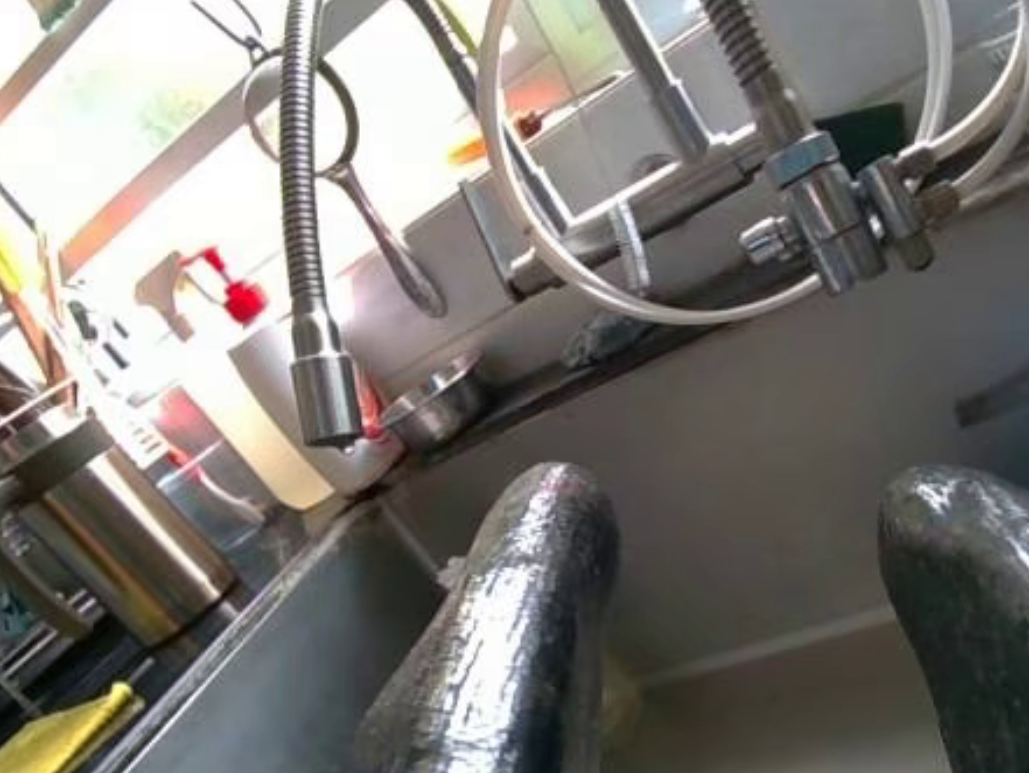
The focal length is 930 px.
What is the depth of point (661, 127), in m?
0.484
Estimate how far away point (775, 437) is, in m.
0.541
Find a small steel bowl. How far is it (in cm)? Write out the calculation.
Location: (444, 405)
Edge pixels: (400, 435), (480, 379)
Size in pixels = sqrt((480 - 400)^2 + (435 - 379)^2) = 98 px
Physical size ≈ 6.8 cm
Distance from the camera = focal length * physical size / size in pixels = 930 * 6.8 / 98 = 64.5 cm
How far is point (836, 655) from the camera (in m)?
0.589
